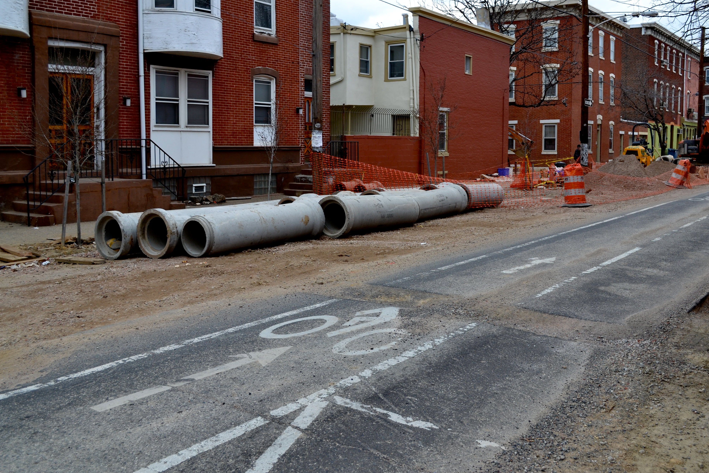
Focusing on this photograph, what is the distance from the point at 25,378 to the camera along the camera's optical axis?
5.37 m

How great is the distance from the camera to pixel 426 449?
4.11 meters

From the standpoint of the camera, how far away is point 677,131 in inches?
2679

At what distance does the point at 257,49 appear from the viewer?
21453 mm

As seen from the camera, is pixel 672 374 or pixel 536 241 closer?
pixel 672 374

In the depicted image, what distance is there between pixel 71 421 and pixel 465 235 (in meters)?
10.5

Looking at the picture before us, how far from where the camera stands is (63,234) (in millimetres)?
12336

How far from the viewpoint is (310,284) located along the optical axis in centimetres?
902

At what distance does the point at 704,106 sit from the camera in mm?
61570

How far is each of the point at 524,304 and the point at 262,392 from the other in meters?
3.92

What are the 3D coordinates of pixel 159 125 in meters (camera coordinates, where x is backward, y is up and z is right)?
(-18.77, 3.21, -5.65)

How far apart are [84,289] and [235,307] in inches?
100

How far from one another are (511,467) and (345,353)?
228 centimetres

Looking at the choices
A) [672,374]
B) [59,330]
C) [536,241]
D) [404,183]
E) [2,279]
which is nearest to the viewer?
[672,374]

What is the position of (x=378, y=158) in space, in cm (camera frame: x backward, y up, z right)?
(-2705, 327, 102)

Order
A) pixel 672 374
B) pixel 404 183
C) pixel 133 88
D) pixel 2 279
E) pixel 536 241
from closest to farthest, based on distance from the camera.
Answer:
pixel 672 374
pixel 2 279
pixel 536 241
pixel 133 88
pixel 404 183

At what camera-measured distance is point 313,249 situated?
12231mm

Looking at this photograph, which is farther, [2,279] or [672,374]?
[2,279]

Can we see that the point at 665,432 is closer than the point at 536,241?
Yes

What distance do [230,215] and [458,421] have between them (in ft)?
25.7

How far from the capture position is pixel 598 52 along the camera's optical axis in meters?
47.6

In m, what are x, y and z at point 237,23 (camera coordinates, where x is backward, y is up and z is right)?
(-20.67, 6.78, -3.73)

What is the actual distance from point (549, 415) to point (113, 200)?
551 inches
